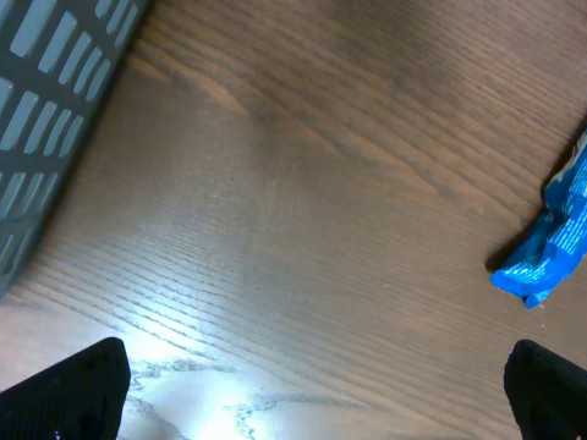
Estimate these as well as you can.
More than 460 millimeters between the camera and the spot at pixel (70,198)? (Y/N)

N

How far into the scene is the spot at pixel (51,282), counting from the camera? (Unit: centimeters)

28.2

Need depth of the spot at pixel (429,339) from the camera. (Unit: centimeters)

32.1

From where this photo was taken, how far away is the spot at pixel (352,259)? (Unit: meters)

0.308

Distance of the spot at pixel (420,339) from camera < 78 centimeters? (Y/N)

Y

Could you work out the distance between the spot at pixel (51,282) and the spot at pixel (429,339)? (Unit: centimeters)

28.8

